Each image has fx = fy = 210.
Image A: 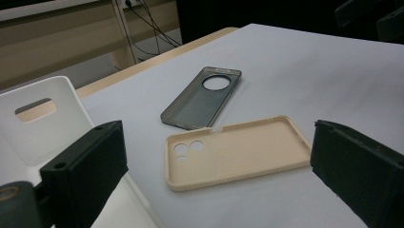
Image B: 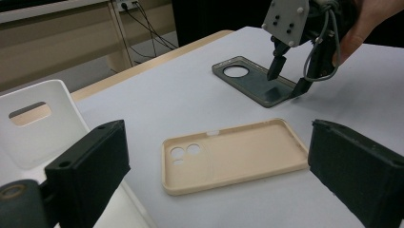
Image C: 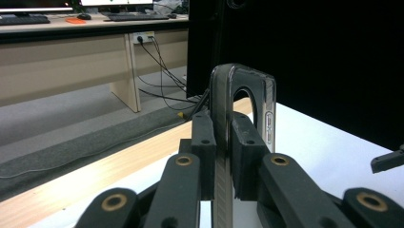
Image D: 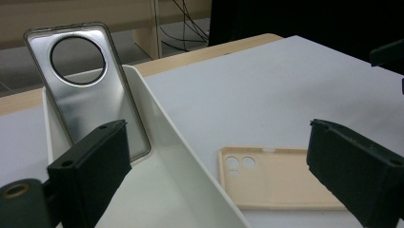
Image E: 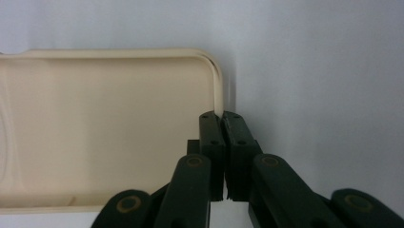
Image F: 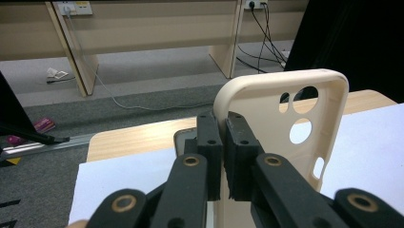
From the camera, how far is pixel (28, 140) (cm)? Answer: 111.6cm
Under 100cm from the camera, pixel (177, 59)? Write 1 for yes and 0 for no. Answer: 0
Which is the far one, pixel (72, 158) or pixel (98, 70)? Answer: pixel (98, 70)
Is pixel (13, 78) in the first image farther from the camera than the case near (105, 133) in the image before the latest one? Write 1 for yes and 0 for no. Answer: 1
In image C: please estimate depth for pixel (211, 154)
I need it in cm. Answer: 8.0cm
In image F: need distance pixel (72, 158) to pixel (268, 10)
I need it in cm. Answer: 164.5cm
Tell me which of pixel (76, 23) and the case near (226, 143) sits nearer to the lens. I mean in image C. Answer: the case near (226, 143)
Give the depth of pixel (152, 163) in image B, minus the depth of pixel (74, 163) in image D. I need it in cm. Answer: 19.7cm
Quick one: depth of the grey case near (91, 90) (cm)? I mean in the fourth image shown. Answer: 23.1cm
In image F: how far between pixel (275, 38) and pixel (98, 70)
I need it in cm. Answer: 163.2cm
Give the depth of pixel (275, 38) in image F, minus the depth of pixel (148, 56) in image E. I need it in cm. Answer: 159.8cm
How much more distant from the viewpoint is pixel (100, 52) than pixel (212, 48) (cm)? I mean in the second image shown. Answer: 103.0cm
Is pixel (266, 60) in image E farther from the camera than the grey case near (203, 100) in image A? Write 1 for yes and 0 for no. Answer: 0
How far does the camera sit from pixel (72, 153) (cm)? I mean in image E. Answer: 13.9cm
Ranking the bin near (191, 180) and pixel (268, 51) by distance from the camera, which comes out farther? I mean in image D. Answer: pixel (268, 51)
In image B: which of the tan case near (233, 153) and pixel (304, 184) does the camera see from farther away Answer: the tan case near (233, 153)
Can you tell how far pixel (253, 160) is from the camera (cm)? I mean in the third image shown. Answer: 7.8cm
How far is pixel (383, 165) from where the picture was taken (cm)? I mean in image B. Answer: 6.0cm
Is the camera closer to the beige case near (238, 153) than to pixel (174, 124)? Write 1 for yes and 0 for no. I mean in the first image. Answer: 1
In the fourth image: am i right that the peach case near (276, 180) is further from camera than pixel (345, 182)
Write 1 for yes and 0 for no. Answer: 1
